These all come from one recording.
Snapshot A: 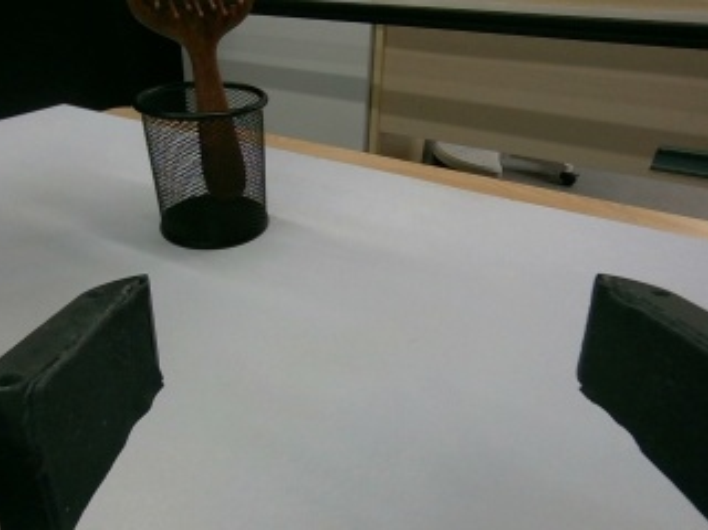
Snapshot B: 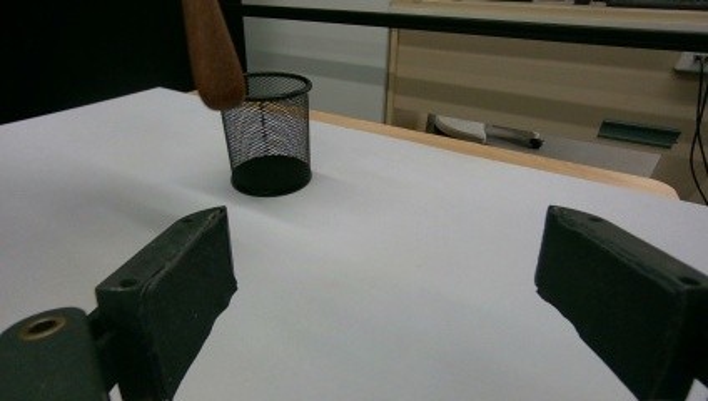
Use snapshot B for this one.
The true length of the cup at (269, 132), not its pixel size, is 12.5cm.
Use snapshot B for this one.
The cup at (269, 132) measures 7.3cm across.
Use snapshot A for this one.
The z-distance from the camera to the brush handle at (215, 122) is 29.8cm.
